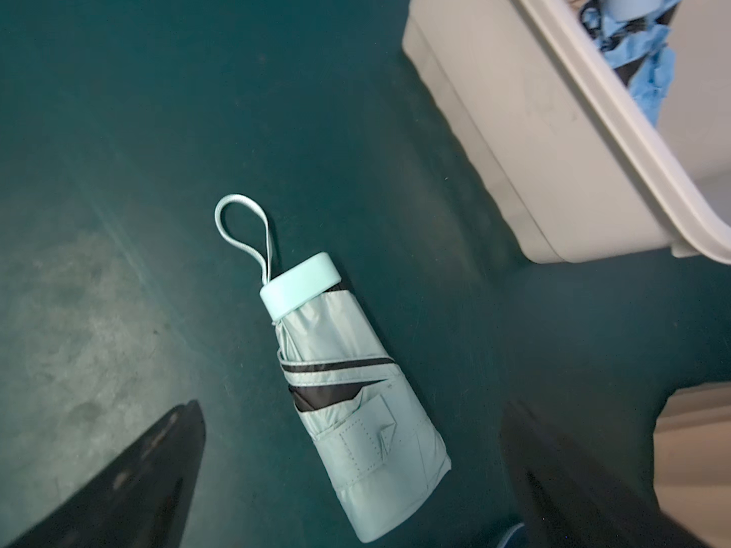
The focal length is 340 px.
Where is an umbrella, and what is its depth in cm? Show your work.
Position in the image: (366, 422)
Opposite edges: (284, 375), (373, 332)
Size in the image = √((373 − 284)² + (375 − 332)²) = 99 px
Physical size ≈ 6.6 cm
Distance = focal length × physical size / size in the image = 340 × 6.6 / 99 = 22.7 cm
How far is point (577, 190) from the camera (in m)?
0.236
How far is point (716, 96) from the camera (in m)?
0.286
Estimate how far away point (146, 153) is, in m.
0.259
